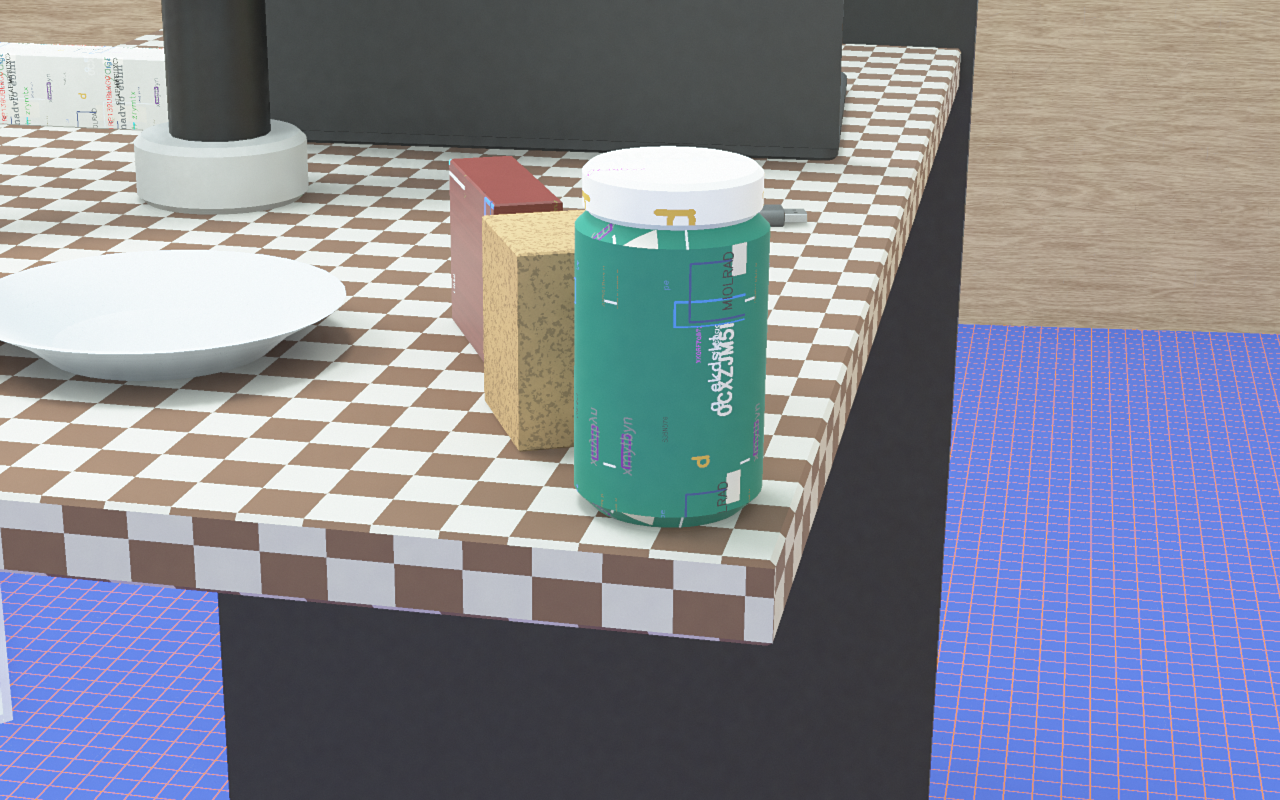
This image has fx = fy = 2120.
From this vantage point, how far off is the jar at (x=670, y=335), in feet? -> about 2.2 feet
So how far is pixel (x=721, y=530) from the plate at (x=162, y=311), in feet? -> about 1.1 feet
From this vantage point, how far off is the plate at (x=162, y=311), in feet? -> about 3.0 feet
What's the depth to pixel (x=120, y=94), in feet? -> about 4.2 feet
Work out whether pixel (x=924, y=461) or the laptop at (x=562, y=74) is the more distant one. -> pixel (x=924, y=461)
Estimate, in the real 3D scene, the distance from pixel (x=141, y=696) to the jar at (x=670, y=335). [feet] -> about 6.8 feet
